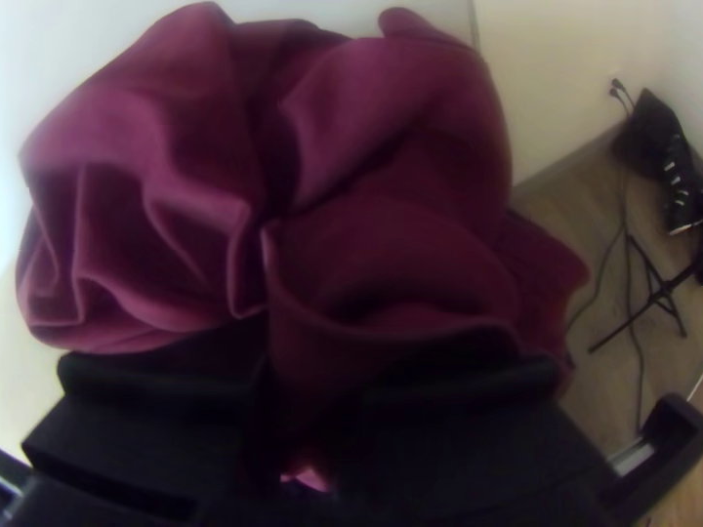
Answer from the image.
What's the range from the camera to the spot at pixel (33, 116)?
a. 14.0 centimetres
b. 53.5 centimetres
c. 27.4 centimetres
c. 27.4 centimetres

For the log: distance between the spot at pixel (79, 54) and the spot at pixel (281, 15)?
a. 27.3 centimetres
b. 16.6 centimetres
a. 27.3 centimetres

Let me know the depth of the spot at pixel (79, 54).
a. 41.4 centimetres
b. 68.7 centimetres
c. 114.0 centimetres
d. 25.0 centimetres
d. 25.0 centimetres

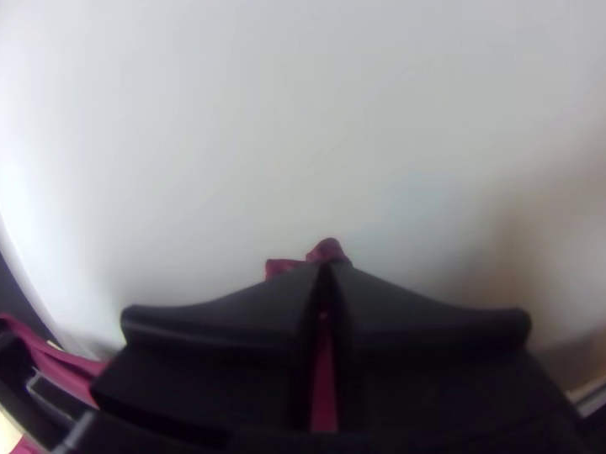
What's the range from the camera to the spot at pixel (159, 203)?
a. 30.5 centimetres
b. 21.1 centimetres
a. 30.5 centimetres

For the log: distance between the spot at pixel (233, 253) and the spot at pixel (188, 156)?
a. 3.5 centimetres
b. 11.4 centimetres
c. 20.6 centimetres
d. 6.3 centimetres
b. 11.4 centimetres

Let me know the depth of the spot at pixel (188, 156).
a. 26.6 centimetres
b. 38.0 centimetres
a. 26.6 centimetres

